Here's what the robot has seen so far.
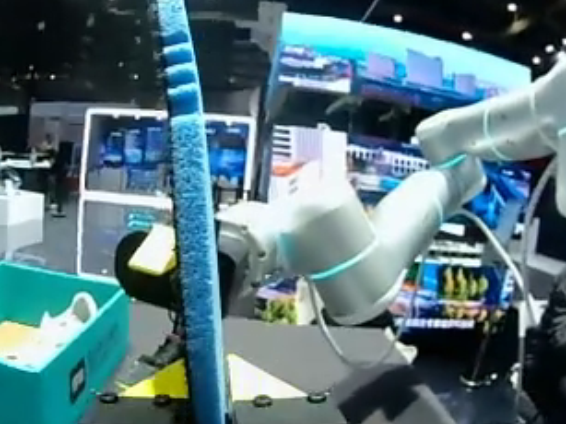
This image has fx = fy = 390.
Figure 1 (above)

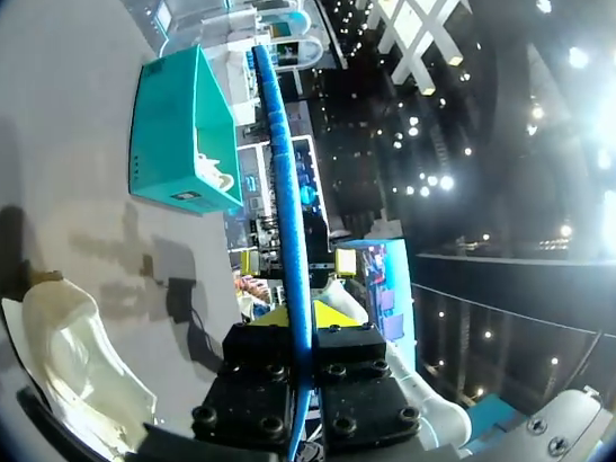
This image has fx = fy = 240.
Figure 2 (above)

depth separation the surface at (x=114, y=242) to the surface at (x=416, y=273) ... 562 cm
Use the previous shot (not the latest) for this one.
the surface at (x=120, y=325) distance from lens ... 63 cm
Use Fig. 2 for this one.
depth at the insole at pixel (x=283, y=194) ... 8 cm
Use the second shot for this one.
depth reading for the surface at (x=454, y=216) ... 448 cm
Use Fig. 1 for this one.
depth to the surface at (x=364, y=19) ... 546 cm
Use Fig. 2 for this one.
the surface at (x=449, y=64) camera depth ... 345 cm
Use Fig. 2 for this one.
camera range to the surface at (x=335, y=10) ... 527 cm
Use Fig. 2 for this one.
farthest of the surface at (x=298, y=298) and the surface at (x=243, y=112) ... the surface at (x=243, y=112)
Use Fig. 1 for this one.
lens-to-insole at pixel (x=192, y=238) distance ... 7 cm
